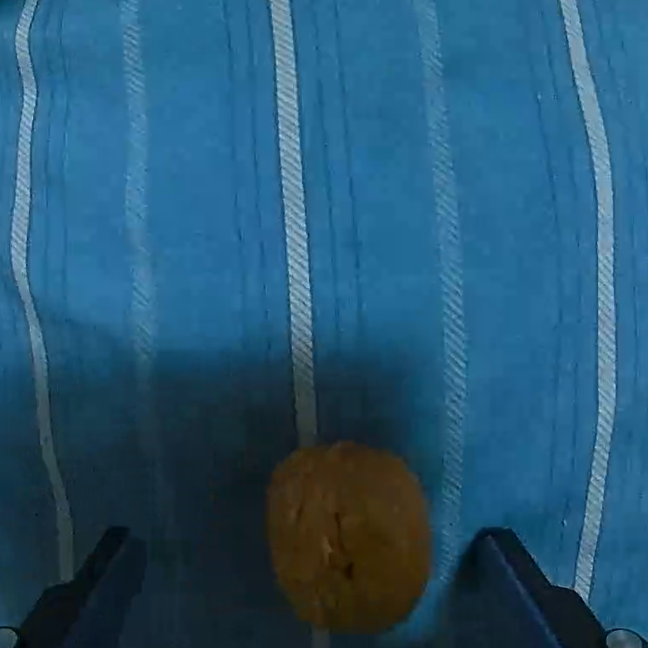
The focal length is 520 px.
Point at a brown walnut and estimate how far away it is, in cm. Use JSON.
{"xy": [348, 538], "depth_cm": 8.3}
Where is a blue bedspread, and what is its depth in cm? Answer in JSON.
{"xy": [399, 161], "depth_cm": 9.5}
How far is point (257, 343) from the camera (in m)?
0.106
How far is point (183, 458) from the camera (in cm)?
11.3
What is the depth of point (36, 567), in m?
0.125
